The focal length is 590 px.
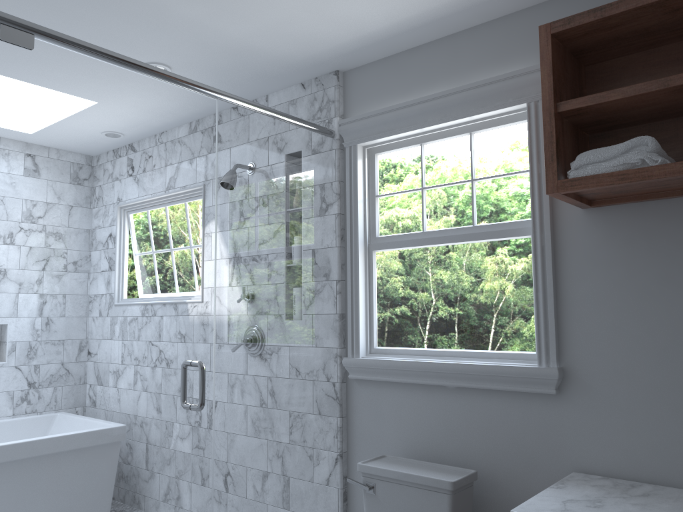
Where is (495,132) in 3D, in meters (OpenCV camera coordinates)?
(4.05, -3.26, 15.58)

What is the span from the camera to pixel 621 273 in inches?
81.6

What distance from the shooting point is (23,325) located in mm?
5419

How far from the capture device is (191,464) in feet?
15.9

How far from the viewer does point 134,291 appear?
13.4m

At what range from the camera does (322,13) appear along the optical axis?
240cm

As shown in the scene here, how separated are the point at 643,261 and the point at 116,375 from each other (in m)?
4.73

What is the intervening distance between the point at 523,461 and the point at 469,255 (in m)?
12.9

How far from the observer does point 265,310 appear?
5.59m

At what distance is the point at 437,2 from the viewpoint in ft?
7.61

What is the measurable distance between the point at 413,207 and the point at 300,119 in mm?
13198

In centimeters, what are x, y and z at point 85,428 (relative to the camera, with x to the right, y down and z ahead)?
(-215, 145, 497)

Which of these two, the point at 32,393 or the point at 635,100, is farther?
the point at 32,393

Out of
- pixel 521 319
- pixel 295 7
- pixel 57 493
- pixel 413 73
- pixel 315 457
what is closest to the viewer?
pixel 295 7

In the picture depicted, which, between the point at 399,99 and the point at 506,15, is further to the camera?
the point at 399,99

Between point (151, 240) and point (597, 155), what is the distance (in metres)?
5.17

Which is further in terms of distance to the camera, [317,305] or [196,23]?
[317,305]

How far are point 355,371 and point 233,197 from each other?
3880 mm

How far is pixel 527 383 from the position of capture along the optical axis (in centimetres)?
222

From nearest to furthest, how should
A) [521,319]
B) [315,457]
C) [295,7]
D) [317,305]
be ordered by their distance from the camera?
[295,7] < [315,457] < [317,305] < [521,319]

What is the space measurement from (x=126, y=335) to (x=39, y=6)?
3785 millimetres

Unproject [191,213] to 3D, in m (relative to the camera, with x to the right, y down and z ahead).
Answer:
(-1.58, -0.45, 6.25)

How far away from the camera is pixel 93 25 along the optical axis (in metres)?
2.48
